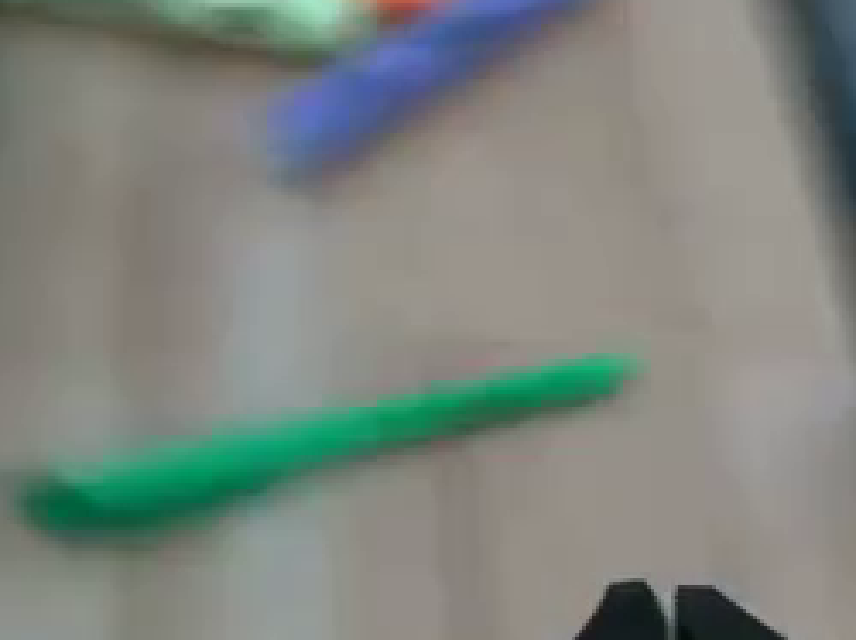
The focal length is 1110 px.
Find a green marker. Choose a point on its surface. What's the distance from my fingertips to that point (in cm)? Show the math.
Where the fingertips would meet: at (653, 627), depth: about 11.0 cm
Green marker: at (320, 446), depth: about 23.6 cm
Forward = object depth - fingertip depth = 23.6 - 11.0 = 12.6 cm
Right of the fingertips: about -5.9 cm
Down from the fingertips: about -1.6 cm
Distance = sqrt(forward^2 + right^2 + down^2) = sqrt(12.6^2 + (-5.9)^2 + (-1.6)^2) = 14.0 cm
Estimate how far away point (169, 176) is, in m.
0.265
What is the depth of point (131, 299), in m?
0.249
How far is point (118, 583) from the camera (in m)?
0.222
